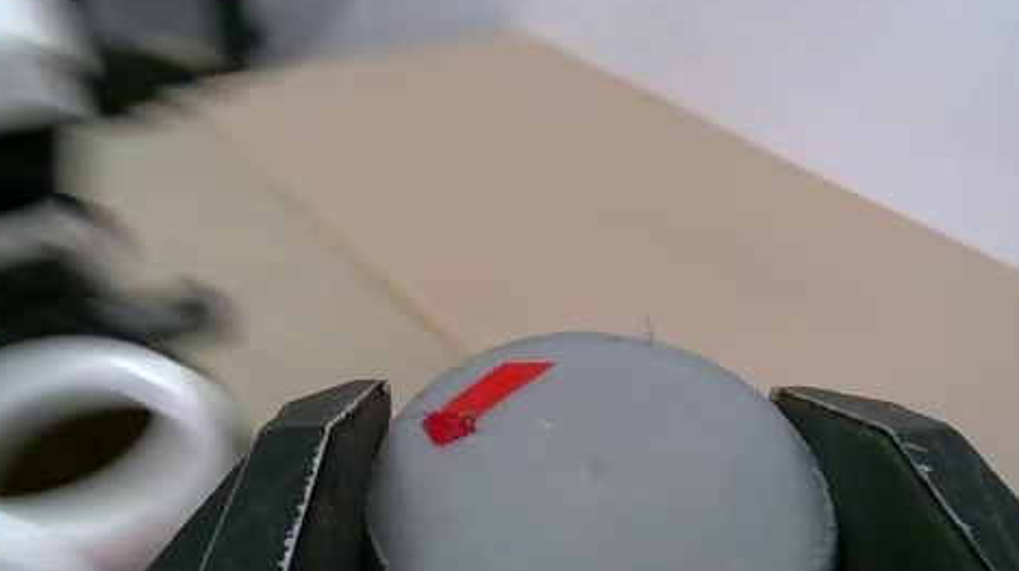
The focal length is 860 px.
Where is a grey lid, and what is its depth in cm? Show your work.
Location: (607, 550)
Endpoints: (370, 516), (830, 567)
Apparent size = sqrt((830 - 370)^2 + (567 - 516)^2) = 463 px
Real size: about 4.5 cm
Distance from the camera = focal length * real size / apparent size = 860 * 4.5 / 463 = 8.4 cm
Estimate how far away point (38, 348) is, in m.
0.157
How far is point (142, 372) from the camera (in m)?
0.146
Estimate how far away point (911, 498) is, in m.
0.072
